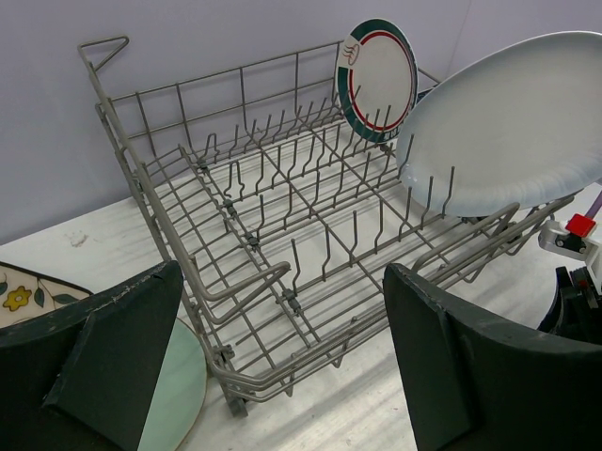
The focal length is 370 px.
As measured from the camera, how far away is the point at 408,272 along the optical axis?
0.127 metres

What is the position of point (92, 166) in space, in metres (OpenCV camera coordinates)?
(-0.312, -0.097, 0.568)

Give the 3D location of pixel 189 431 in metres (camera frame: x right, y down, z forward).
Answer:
(-0.113, 0.220, 0.397)

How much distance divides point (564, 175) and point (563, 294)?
14.0 cm

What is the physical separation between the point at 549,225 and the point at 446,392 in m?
0.374

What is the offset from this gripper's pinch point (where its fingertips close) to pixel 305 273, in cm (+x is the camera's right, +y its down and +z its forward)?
(2.1, 4.7, 37.8)

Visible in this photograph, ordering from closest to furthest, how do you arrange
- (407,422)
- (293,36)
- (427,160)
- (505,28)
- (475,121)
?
(407,422) < (475,121) < (427,160) < (293,36) < (505,28)

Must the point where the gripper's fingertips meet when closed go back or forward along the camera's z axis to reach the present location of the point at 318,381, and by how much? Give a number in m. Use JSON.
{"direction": "forward", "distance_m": 0.287}

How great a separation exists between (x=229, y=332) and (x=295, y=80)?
0.459 m

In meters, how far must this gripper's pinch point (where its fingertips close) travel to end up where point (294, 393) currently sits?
0.328

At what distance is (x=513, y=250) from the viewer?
0.565m

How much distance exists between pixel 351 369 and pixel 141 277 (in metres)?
0.378

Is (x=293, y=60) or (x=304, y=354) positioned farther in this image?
(x=293, y=60)

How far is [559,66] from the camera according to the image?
0.401m

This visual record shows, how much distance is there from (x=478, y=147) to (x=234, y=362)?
0.428m

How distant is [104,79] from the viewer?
501mm

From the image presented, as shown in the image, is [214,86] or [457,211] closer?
[457,211]

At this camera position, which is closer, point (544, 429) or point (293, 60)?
point (544, 429)

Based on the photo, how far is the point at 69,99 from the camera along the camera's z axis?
0.489 metres

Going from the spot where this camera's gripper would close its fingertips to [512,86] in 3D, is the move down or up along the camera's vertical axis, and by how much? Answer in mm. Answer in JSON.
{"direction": "up", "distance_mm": 192}

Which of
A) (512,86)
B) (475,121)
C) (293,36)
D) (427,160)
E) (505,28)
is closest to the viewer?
(512,86)

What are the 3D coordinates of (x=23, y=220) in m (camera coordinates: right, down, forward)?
(-0.416, -0.013, 0.560)

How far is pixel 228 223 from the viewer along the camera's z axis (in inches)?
20.98

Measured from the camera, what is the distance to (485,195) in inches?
19.79

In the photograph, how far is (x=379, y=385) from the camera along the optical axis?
434 mm

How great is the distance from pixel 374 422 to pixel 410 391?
0.340m

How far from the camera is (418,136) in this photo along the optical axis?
56.4 cm
